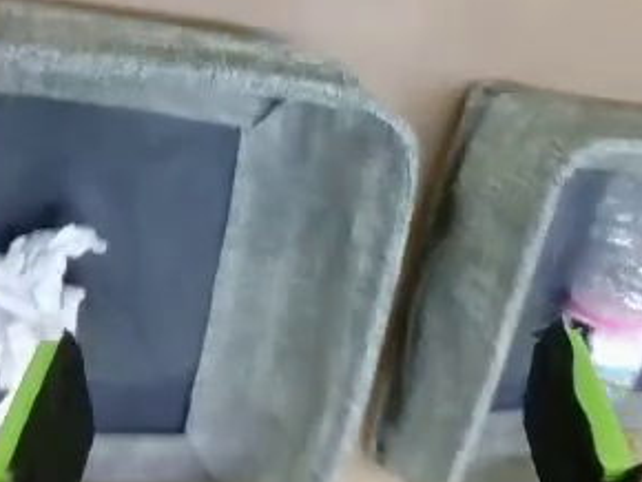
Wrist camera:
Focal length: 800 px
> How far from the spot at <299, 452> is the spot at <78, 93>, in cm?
18.6 cm
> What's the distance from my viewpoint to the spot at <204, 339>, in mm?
378 mm
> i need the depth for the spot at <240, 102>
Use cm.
33.6 cm
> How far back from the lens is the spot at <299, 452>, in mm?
360 mm
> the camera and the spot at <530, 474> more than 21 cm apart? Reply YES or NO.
YES
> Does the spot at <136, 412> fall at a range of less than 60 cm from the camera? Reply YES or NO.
YES
